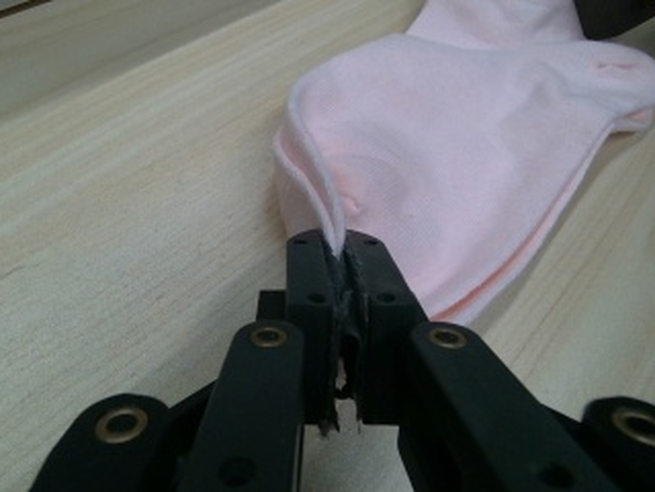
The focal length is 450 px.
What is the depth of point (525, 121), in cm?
14.7
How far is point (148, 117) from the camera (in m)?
0.137
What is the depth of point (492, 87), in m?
0.153
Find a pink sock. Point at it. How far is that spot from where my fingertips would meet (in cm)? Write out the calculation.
Where the fingertips would meet: pixel (330, 275), depth ≈ 11.4 cm
Pink sock: pixel (447, 128), depth ≈ 13.9 cm
Ahead = object depth - fingertip depth = 13.9 - 11.4 = 2.5 cm
Right of the fingertips ≈ 3.9 cm
Down from the fingertips ≈ -4.5 cm
Total distance = √(ahead² + right² + down²) = √(2.5² + 3.9² + (-4.5)²) = 6.5 cm
